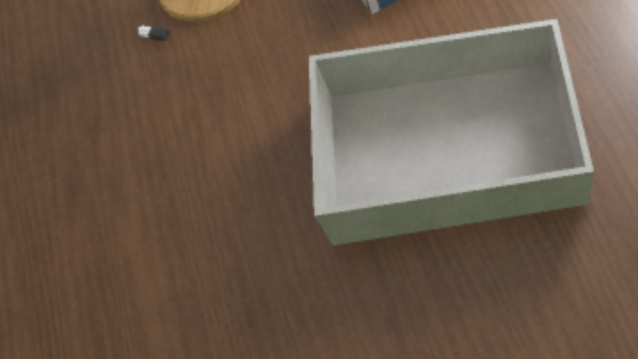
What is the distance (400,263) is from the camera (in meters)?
0.841

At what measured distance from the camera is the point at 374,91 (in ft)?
3.098

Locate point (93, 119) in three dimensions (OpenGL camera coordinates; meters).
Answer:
(-0.264, 0.076, -1.027)

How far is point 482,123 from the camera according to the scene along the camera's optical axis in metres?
0.888

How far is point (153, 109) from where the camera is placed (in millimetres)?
1013

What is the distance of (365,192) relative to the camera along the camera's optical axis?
88.6 centimetres

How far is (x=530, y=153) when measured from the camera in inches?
33.66

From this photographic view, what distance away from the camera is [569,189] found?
77.7cm

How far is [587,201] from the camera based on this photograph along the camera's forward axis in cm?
80.7

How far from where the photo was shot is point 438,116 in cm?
90.7
